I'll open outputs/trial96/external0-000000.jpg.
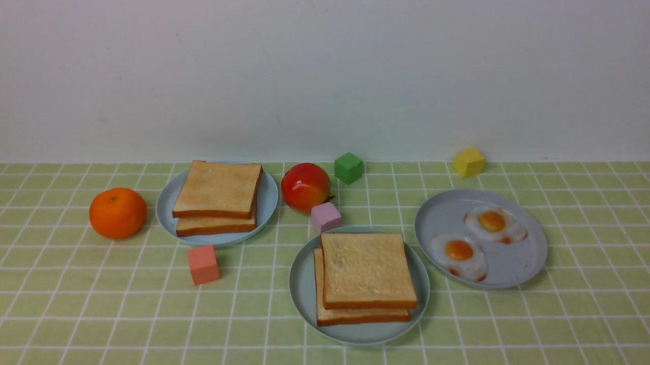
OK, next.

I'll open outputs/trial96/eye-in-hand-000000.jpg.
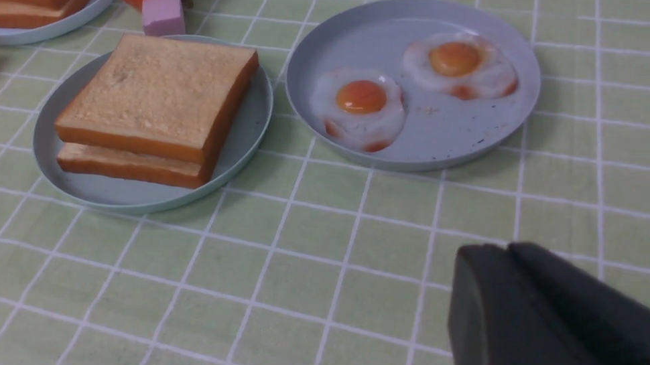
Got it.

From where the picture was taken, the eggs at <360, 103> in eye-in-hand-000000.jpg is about 18.0 inches away.
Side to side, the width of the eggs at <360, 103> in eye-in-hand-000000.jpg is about 2.8 inches.
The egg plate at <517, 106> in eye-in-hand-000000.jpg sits 17.5 inches from the camera.
